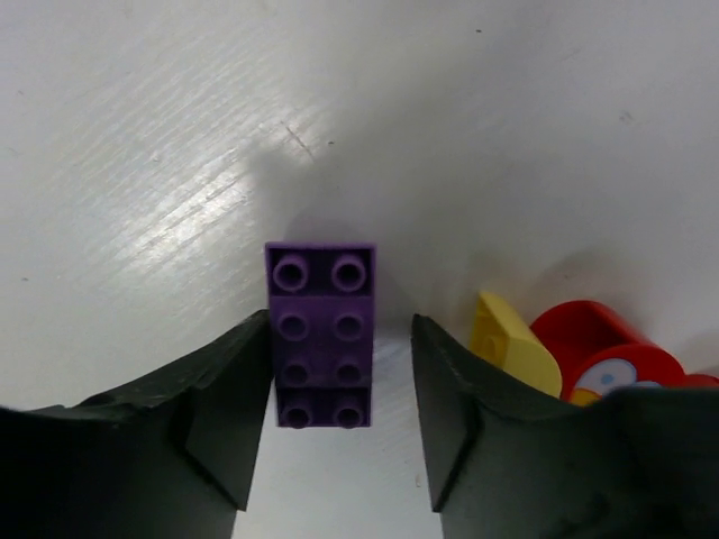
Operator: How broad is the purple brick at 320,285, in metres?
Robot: about 0.029 m
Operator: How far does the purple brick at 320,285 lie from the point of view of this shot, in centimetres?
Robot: about 12.4 cm
